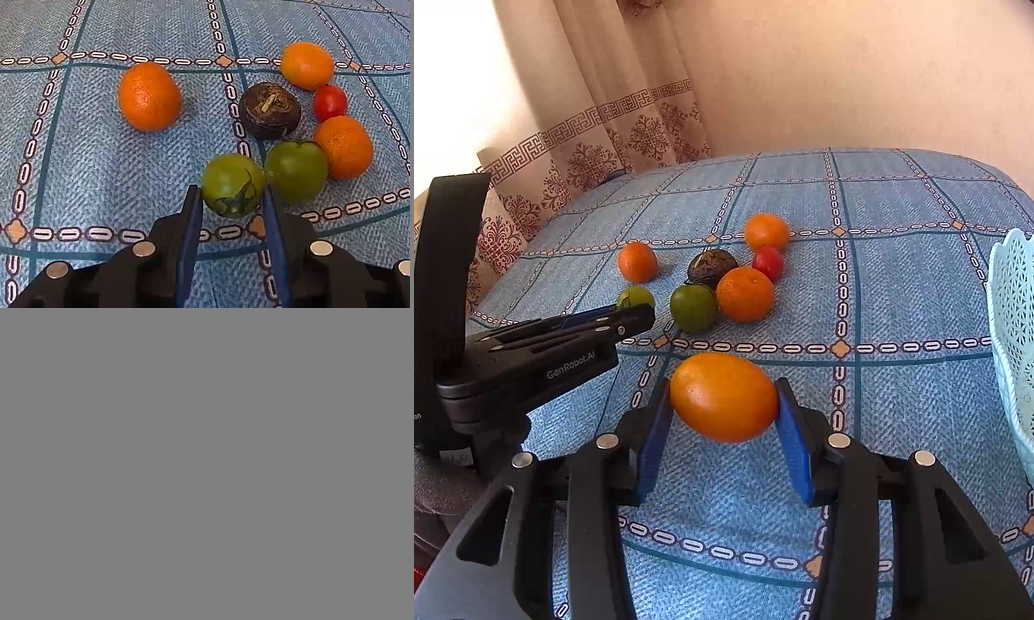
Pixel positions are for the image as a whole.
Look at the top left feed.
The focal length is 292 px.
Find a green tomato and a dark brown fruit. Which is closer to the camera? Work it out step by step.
Green tomato: at (232, 184), depth ≈ 11.2 cm
Dark brown fruit: at (270, 111), depth ≈ 17.2 cm
Comparison: 11.2 < 17.2
Answer: green tomato
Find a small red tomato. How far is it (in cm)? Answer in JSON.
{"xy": [330, 102], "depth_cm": 18.8}
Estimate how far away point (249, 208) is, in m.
0.12
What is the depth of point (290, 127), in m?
0.17
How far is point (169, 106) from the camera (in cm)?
15.5
